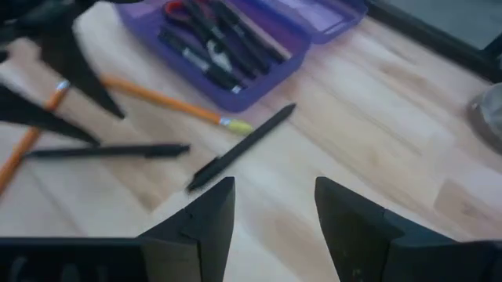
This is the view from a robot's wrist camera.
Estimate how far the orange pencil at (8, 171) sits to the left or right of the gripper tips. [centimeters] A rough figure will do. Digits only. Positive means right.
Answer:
-22
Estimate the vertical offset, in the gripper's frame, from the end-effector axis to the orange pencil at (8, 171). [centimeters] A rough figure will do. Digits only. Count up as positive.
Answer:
-4
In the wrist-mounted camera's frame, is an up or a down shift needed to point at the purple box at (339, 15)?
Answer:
up
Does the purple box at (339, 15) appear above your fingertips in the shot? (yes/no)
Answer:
yes
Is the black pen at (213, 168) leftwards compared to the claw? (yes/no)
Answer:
yes
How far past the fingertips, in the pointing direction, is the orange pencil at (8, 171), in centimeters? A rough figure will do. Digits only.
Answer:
10
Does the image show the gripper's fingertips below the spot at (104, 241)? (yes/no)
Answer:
no
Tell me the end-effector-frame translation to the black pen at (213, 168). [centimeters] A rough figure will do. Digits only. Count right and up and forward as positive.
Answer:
[-5, -5, 11]
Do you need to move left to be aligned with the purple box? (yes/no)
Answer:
no
